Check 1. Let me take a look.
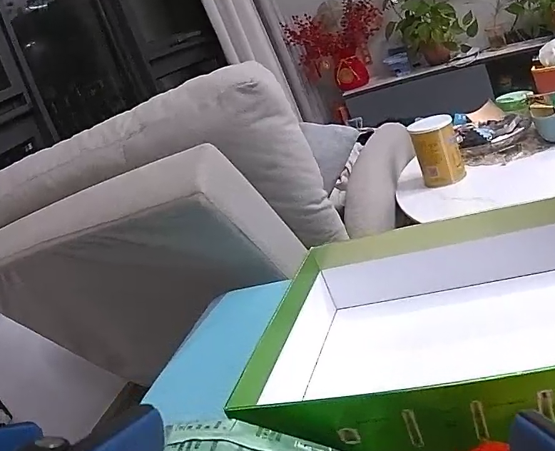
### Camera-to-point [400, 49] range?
232.3 cm.

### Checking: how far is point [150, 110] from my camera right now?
65.1 cm.

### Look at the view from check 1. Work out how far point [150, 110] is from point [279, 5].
205.1 cm.

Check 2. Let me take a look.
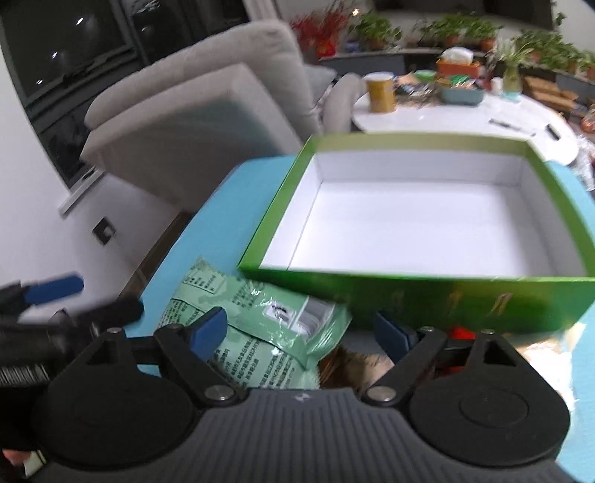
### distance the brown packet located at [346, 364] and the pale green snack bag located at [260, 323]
6.3 cm.

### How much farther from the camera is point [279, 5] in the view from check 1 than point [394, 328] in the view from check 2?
236.4 cm.

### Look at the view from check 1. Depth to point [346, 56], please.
237.7 cm.

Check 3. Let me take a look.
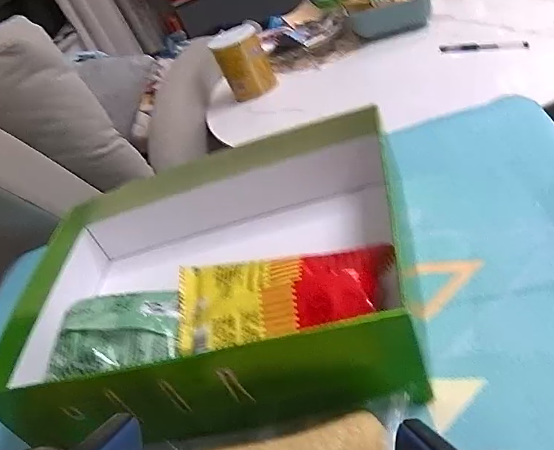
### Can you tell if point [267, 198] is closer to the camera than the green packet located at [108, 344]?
No.

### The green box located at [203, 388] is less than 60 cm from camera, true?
Yes.

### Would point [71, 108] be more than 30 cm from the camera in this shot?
Yes.

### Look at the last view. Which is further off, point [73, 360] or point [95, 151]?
Point [95, 151].

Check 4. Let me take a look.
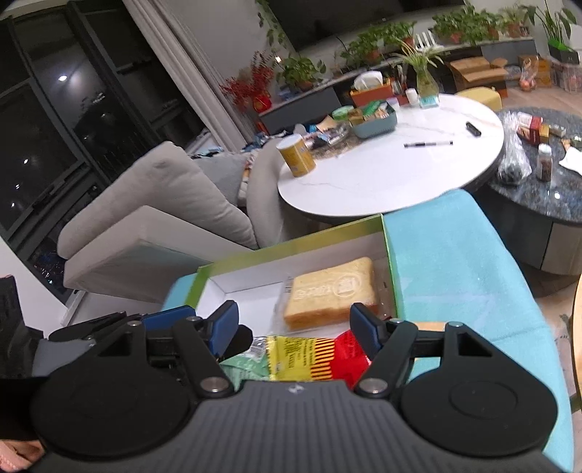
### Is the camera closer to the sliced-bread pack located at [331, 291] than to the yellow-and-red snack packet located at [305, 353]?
No.

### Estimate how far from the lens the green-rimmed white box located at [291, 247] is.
33.5 cm.

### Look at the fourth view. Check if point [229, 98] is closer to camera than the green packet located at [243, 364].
No.

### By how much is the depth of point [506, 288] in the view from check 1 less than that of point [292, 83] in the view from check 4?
153.3 cm.

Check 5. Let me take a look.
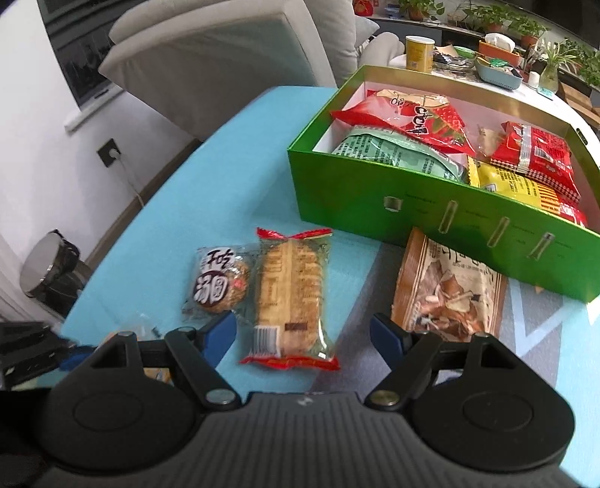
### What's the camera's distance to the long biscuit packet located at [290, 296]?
15.9 cm.

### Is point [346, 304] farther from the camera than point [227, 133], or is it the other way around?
Point [227, 133].

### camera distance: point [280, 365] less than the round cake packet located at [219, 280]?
Yes.

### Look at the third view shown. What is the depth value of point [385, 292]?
29.5 cm.

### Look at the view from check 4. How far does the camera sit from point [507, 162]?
48.4 cm.

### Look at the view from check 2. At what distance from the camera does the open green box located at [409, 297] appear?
15.5 cm.

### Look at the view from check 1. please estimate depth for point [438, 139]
88.9 cm.

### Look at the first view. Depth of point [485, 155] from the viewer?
96.3 cm.

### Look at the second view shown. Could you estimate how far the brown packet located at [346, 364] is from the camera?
15.8 cm.

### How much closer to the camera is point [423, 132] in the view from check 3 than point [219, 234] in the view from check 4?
18.1 cm.

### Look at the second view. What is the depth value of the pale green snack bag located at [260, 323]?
13.6 cm.

